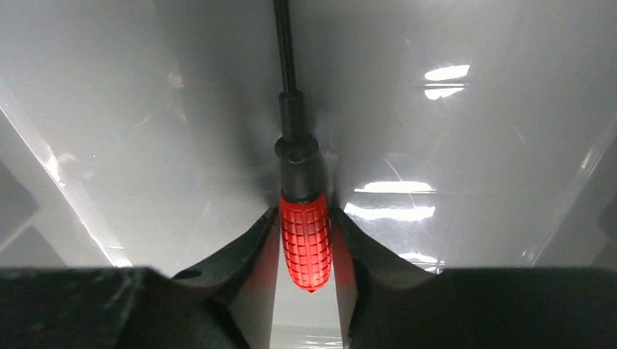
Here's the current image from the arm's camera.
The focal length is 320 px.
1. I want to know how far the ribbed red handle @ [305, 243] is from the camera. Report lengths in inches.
roughly 5.6 inches
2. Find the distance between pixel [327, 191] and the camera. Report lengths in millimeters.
roughly 144 millimeters
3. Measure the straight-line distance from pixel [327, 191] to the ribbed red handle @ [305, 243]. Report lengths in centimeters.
roughly 2.6 centimeters
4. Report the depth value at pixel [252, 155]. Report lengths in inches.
roughly 5.3 inches
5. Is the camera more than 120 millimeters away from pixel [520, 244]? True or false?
true
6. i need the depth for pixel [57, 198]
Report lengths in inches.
roughly 6.2 inches
